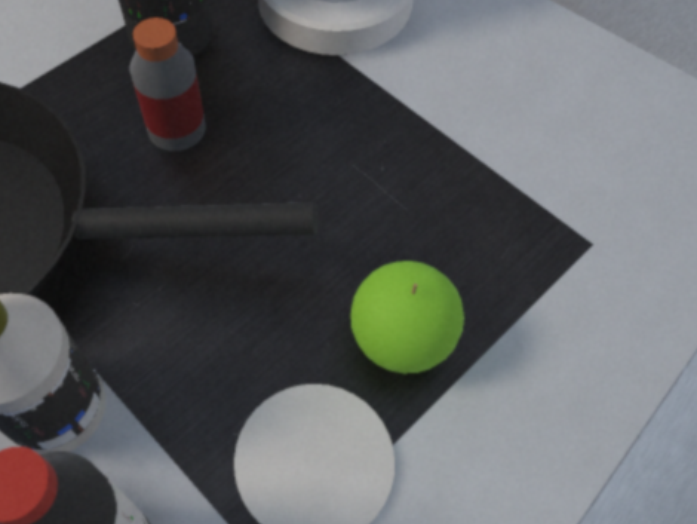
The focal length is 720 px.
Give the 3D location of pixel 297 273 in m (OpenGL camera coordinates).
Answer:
(-0.038, -0.009, -0.532)

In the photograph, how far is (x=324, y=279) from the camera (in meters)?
0.530

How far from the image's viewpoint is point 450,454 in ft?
1.542

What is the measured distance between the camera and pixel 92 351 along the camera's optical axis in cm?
49.2

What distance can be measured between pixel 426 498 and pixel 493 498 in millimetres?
42

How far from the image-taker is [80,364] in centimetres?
42.2

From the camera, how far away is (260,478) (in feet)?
1.480

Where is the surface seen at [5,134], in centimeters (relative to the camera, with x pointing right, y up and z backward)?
(-27.9, 10.4, -57.2)

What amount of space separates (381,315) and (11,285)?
10.75 inches

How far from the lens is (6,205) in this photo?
0.545 m

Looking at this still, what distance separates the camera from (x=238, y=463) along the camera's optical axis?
1.492 ft

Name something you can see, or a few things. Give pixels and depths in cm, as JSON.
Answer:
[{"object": "bottle", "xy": [64, 520], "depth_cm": 30.4}, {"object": "coaster", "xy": [315, 465], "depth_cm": 45.7}]

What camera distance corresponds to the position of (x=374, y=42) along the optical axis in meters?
0.641
